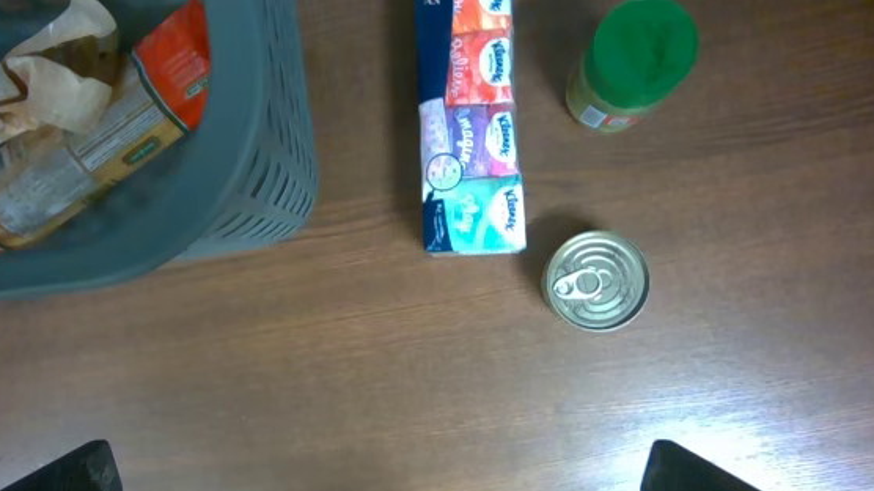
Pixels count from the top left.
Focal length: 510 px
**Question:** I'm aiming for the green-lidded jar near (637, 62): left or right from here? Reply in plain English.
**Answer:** Right, that's it.

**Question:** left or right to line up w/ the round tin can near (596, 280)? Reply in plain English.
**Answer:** For the round tin can near (596, 280), it's right.

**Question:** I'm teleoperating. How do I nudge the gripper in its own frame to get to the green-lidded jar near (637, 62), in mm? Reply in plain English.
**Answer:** Move 165 millimeters to the right, 63 millimeters up and 293 millimeters forward.

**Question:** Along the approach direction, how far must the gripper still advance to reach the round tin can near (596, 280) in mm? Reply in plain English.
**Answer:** Roughly 280 millimeters.

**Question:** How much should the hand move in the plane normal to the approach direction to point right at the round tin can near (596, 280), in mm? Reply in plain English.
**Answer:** To center the round tin can near (596, 280) on the tool axis, the gripper moves 159 millimeters to the right and 89 millimeters down.

